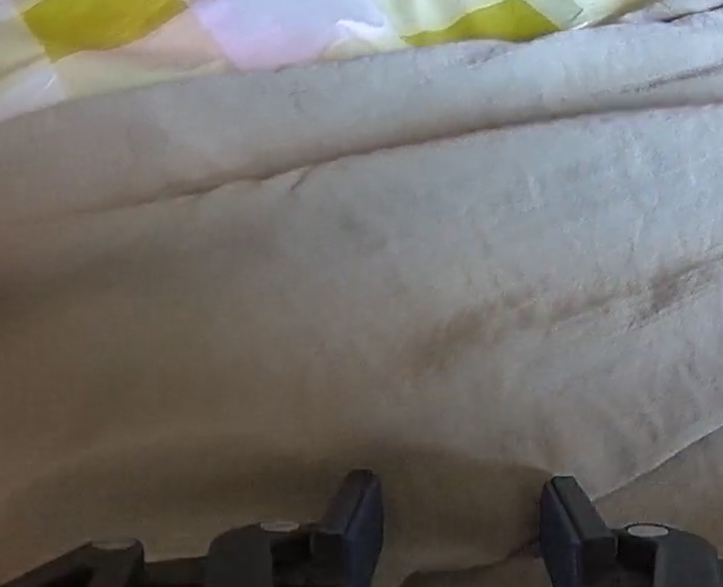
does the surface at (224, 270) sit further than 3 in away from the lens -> yes
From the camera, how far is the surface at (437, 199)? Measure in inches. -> 7.1 in
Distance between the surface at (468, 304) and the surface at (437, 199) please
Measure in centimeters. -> 2.9 cm
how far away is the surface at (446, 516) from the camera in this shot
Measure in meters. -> 0.147 m
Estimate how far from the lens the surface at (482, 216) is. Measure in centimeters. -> 17.8 cm
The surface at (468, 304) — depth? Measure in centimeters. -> 16.8 cm
